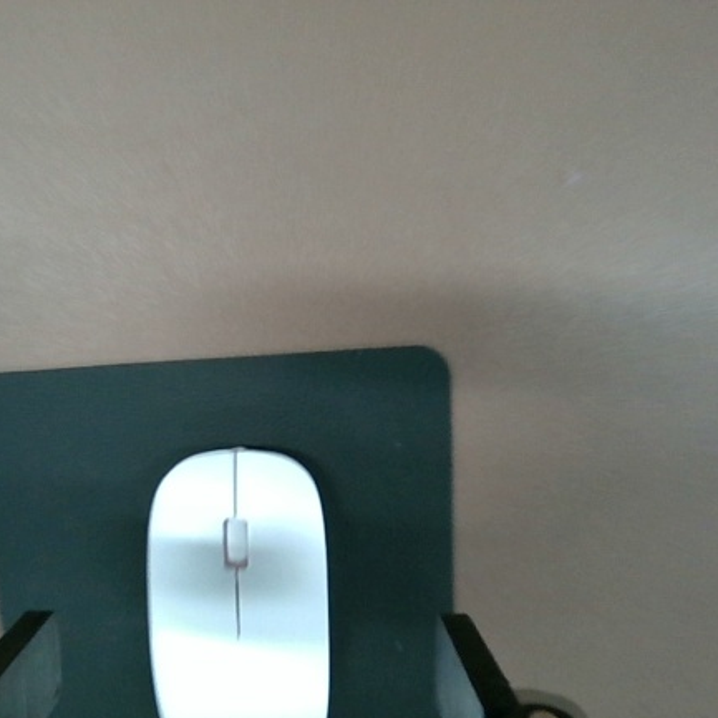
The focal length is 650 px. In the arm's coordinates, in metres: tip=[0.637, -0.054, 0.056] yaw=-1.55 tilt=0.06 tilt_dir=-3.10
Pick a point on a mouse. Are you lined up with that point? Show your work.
Mouse: at (236, 548)
Where the gripper would land: (253, 595)
Offset right in the image ≈ -0.005 m
Offset up in the image ≈ 0.015 m
Image right, in the arm's axes = (cos(yaw), sin(yaw)) = (cos(-1.55), sin(-1.55)) = (0.021, -1.000)
Image up, in the arm's axes = (-sin(yaw), cos(yaw)) = (1.000, 0.021)
Move = offset right × image right + offset up × image up = -0.005 × (0.021, -1.000) + 0.015 × (1.000, 0.021) = (0.015, 0.005) m
Goal = tip + move = (0.637, -0.054) + (0.015, 0.005) = (0.652, -0.049) m
Distance to move = √(0.015² + 0.005²) = 0.016 m
Lined up (within 0.02 m)? 0.016 < 0.02, so yes
